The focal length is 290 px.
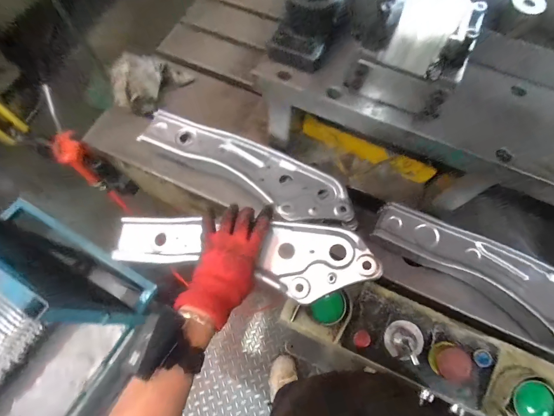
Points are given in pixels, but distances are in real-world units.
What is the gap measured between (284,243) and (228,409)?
100.7cm

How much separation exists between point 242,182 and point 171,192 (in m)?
0.217

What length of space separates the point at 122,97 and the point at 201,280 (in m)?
0.506

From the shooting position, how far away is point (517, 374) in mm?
545

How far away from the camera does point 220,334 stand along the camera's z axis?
1219mm

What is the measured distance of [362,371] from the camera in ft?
2.363

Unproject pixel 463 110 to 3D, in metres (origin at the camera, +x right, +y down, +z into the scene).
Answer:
(0.293, -0.153, 0.474)

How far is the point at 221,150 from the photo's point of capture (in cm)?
59.1

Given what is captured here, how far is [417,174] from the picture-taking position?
564mm

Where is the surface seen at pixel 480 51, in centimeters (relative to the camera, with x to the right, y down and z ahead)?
(31.0, -23.7, 46.3)

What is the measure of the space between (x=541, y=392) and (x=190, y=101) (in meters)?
0.946

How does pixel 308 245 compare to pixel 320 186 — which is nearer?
pixel 308 245

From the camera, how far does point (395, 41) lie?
371 millimetres

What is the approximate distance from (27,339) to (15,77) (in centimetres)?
219.0

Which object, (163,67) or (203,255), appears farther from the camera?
(163,67)

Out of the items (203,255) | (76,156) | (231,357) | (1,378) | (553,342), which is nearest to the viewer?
(203,255)

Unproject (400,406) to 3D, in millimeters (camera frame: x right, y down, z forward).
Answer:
(287, 462, 677)

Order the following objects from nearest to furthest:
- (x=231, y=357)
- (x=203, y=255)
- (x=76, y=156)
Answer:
(x=203, y=255), (x=76, y=156), (x=231, y=357)

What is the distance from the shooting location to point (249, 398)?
1.132m

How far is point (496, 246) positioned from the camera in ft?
1.730

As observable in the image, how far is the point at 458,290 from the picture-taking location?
578 mm

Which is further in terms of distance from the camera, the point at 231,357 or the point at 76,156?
the point at 231,357

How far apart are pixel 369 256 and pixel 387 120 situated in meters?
0.194
